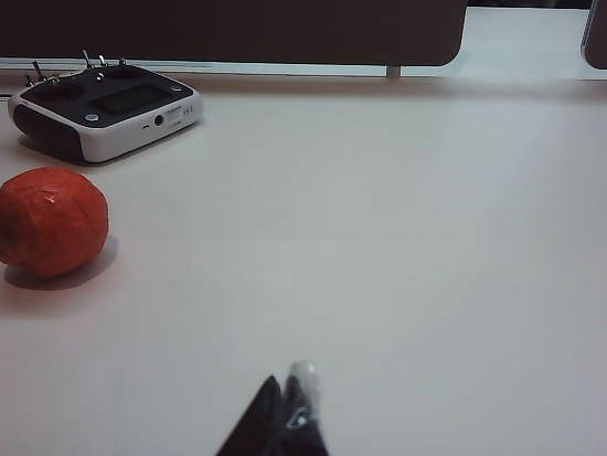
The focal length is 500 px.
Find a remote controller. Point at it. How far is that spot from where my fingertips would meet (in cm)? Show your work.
Where the fingertips would meet: at (286, 386), depth: about 9.6 cm
Remote controller: at (95, 114), depth: about 52.6 cm
Ahead = object depth - fingertip depth = 52.6 - 9.6 = 43.0 cm
Right of the fingertips: about -23.9 cm
Down from the fingertips: about -11.7 cm
Distance = sqrt(ahead^2 + right^2 + down^2) = sqrt(43.0^2 + (-23.9)^2 + (-11.7)^2) = 50.6 cm
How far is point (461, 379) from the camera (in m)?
0.293
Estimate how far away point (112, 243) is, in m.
0.401
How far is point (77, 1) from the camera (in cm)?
75.7
